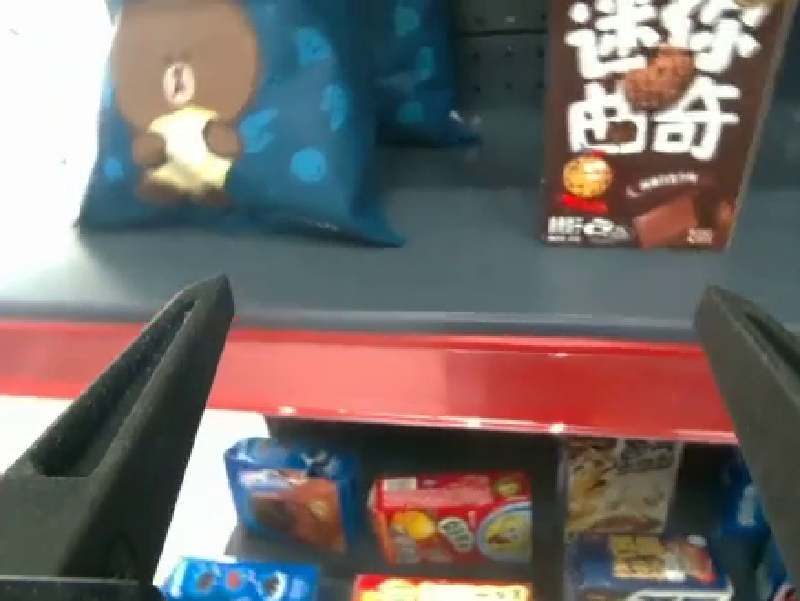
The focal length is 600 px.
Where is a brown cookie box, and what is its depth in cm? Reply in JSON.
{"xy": [662, 63], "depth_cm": 24.7}
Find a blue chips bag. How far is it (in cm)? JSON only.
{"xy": [236, 145], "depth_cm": 29.8}
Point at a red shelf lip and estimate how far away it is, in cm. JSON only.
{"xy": [592, 386], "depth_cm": 25.8}
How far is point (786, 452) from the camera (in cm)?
9.4
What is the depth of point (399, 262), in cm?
31.1
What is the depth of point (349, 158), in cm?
30.5
